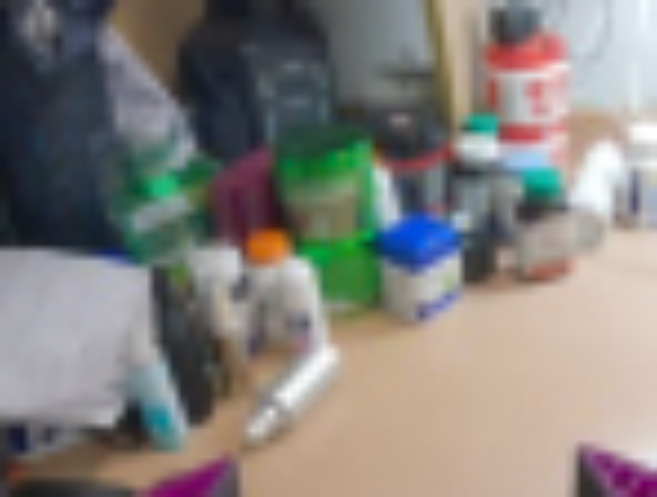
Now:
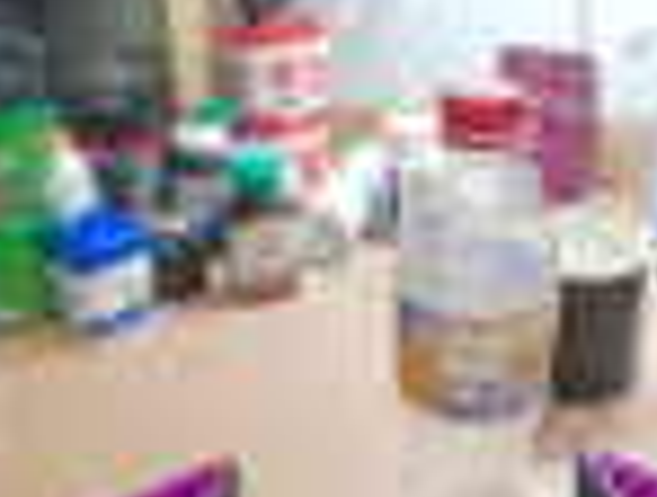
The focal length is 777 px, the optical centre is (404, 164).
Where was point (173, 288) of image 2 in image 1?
[472, 274]
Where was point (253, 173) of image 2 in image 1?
[540, 183]
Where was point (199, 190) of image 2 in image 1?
[480, 192]
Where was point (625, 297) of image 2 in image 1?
out of view
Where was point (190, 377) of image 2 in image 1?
[504, 344]
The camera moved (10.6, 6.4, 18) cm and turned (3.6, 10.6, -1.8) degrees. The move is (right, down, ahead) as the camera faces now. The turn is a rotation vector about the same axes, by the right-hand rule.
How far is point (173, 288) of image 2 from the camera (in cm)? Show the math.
Same point in image 1: (472, 274)
Lens distortion: too large to triangulate
Estimated depth ≈ 61.7 cm
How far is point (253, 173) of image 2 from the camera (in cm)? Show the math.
Same point in image 1: (540, 183)
Lens distortion: small
Corrected for the turn = (540, 183) rotated by (-3.6, -10.6, 1.8) degrees = (394, 233)
Parallax in x = 394 − 253 = 141 px
Pixels from centre = 394 − 404 = -10 px
Depth = (focal length × move right − pixels from centre × move ahead) ÷ parallax = (777 × 10.6 − (-10) × 18) ÷ 141 = (8236.2 − (-180)) ÷ 141 = 8416.2 ÷ 141 = 59.7 cm
